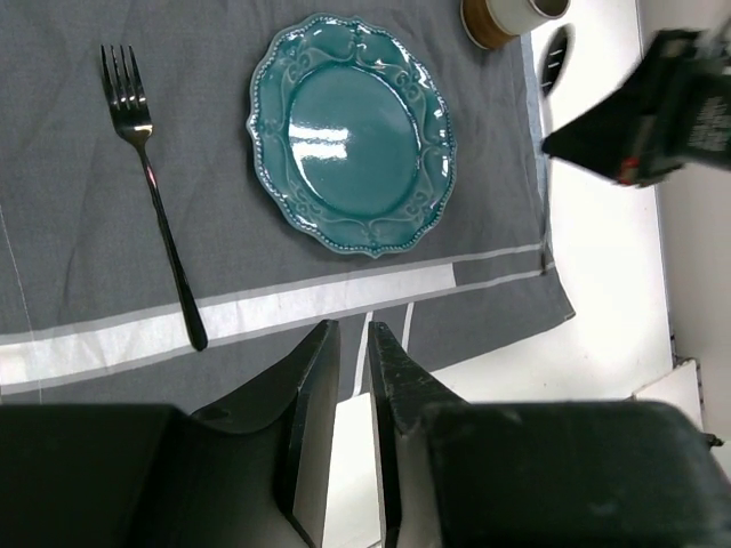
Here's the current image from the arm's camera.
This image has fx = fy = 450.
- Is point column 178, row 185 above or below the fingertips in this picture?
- above
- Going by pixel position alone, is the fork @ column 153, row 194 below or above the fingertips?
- above
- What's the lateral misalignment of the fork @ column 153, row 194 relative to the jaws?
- 143 mm left
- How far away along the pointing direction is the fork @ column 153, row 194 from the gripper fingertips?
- 160 mm
